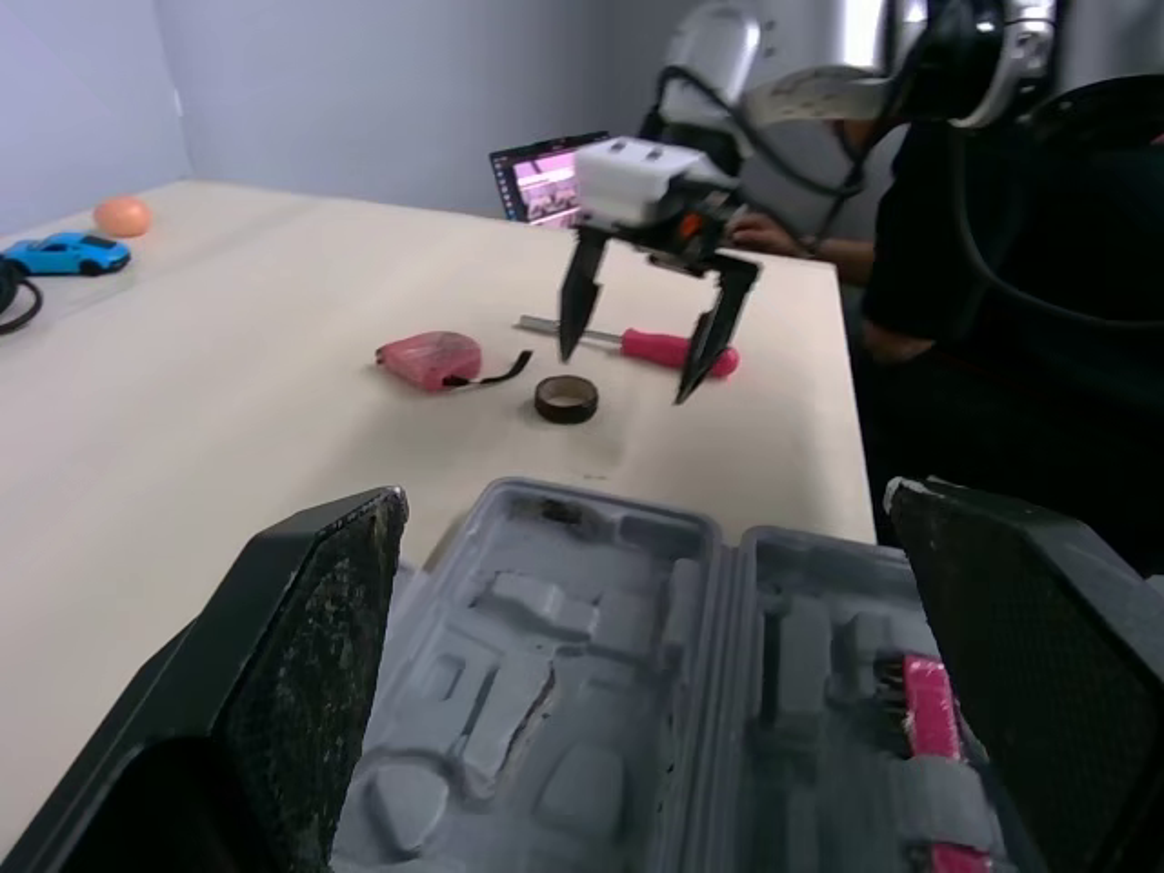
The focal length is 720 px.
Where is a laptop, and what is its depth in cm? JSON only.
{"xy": [531, 173], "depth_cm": 107.4}
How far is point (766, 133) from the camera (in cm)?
33.9
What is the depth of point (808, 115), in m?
0.34
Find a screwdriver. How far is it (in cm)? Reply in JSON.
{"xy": [664, 350], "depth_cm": 52.1}
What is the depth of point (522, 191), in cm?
106.6
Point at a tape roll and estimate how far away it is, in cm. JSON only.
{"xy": [564, 399], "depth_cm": 46.7}
